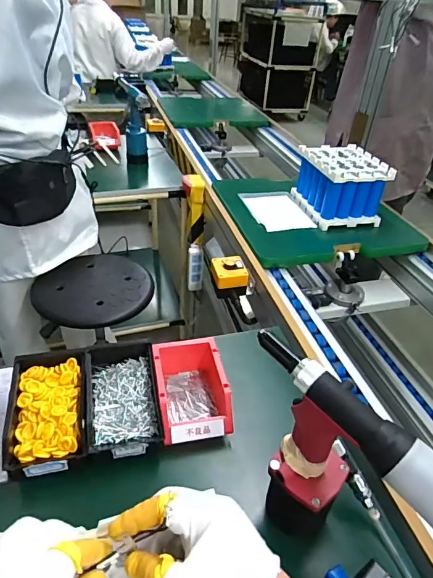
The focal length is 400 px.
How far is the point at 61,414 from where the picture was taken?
578 mm

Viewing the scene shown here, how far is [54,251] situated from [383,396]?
1.039m

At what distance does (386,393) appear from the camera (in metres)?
1.207

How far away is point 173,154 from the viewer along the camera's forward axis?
174.4cm

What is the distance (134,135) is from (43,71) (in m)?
0.534

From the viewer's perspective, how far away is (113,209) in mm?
2356

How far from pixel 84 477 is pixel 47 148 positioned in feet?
2.549

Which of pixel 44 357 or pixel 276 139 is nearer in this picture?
pixel 44 357

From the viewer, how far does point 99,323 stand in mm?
1005

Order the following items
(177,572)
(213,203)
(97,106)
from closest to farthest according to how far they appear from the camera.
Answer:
(177,572), (213,203), (97,106)

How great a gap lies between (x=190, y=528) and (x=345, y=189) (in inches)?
36.75

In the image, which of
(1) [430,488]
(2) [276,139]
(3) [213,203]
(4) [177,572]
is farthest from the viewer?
(2) [276,139]

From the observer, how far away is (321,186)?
108.6 cm

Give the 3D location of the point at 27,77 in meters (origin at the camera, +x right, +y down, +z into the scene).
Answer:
(-0.409, -0.457, 0.873)

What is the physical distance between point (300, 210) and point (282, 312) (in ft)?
1.466

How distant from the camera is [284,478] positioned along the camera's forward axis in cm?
46.9

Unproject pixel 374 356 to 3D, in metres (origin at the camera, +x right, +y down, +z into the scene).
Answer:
(0.495, 0.210, 1.269)

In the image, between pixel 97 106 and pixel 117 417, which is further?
pixel 97 106

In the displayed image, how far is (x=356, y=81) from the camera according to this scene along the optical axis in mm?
1560

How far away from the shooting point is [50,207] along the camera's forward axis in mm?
996

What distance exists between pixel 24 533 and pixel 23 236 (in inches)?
33.24

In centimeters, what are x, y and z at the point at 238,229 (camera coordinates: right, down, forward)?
(5.8, -15.8, 107.4)

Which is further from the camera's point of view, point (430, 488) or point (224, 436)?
point (224, 436)
